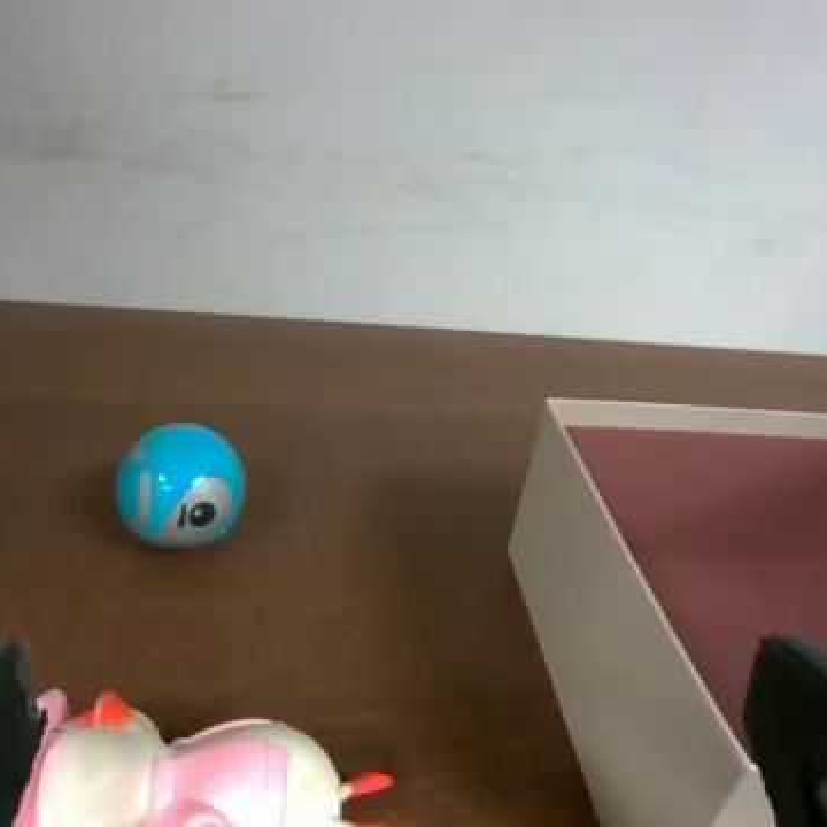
Q1. With the gripper camera view in mind, would the blue ball be narrower than 8 centimeters? Yes or no?
A1. Yes.

Q2. Is the pink-and-white duck toy a place that the blue ball reaches by moving closer to the camera or farther from the camera?
A2. Closer.

Q3. Should the pink-and-white duck toy be moved right or left so that it lands in the horizontal middle of the photo?
A3. Right.

Q4. If someone slid the blue ball over to the pink-and-white duck toy, would it travel up or down in the frame?
A4. Down.

Q5. Does the blue ball need moving right or left to be centred horizontally in the frame?
A5. Right.

